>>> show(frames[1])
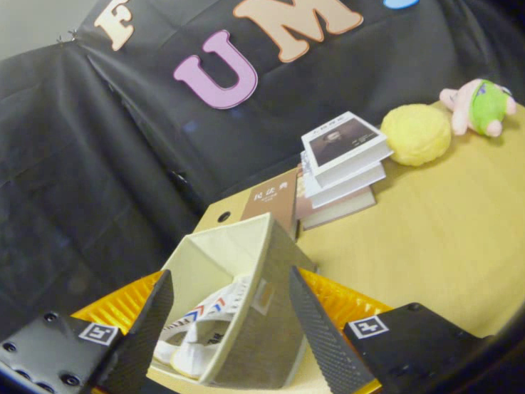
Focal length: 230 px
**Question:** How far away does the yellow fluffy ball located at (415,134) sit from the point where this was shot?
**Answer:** about 396mm

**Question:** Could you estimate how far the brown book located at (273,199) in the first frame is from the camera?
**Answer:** about 652mm

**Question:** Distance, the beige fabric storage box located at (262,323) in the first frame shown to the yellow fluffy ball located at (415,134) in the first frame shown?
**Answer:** about 472mm

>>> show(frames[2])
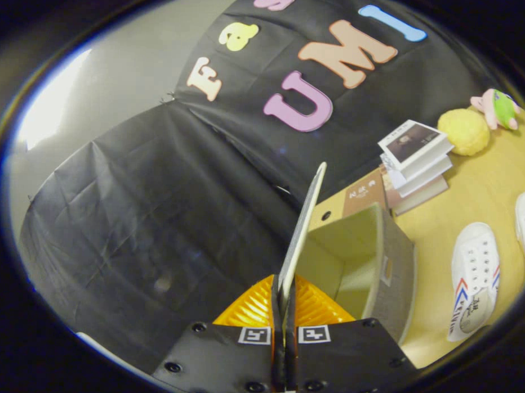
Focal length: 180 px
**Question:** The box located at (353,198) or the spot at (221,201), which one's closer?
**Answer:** the box located at (353,198)

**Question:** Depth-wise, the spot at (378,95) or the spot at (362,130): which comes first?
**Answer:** the spot at (378,95)

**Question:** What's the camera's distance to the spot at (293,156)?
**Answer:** about 1060mm

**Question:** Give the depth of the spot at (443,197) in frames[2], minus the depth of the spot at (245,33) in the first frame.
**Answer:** -387mm

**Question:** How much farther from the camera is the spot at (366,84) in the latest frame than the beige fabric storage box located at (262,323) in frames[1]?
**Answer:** 355mm

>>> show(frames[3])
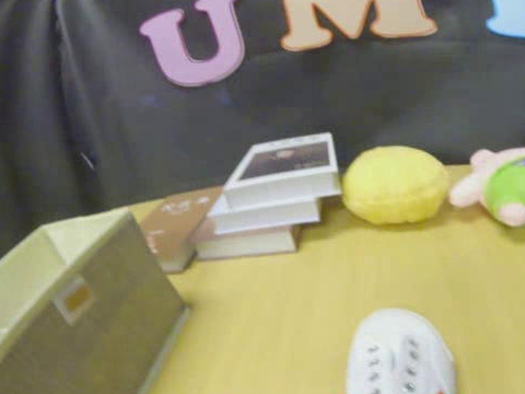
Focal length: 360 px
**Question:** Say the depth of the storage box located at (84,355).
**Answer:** about 288mm

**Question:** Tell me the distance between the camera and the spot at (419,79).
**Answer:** about 804mm

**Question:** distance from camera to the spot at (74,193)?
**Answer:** about 1143mm

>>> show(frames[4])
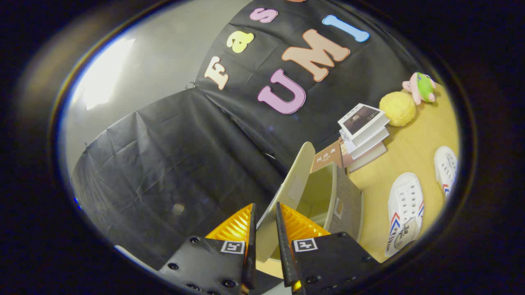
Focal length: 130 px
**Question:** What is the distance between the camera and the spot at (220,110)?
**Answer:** about 1180mm

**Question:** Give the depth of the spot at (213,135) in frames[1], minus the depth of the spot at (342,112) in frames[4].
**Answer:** 243mm

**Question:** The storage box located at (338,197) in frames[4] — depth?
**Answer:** about 208mm

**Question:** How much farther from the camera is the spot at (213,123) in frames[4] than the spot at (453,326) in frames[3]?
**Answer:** 795mm

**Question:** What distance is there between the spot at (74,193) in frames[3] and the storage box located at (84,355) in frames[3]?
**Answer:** about 1000mm

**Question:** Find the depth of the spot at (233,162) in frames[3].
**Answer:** about 1075mm

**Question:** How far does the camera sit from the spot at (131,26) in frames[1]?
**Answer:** about 693mm

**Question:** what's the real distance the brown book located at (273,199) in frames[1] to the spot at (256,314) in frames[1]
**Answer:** about 452mm

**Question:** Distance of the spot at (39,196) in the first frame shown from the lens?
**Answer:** about 550mm

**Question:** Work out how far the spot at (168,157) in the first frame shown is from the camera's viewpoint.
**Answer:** about 1088mm

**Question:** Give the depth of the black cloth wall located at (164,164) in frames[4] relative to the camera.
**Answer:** about 688mm

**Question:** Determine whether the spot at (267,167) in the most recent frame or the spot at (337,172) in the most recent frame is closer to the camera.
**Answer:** the spot at (337,172) in the most recent frame

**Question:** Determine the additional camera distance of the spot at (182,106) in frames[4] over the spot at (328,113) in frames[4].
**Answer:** about 168mm

